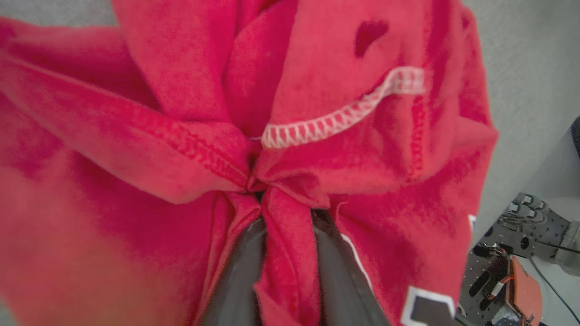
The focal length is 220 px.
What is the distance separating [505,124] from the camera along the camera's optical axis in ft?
0.487

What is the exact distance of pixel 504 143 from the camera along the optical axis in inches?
5.91

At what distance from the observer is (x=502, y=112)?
0.146 metres

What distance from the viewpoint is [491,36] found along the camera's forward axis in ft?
0.451

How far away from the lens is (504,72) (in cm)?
14.3

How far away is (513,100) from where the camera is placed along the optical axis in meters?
0.148

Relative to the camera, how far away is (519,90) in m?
0.149

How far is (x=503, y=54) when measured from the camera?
142 millimetres

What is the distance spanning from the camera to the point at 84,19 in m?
0.092

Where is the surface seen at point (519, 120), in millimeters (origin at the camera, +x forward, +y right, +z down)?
(152, 163, -25)
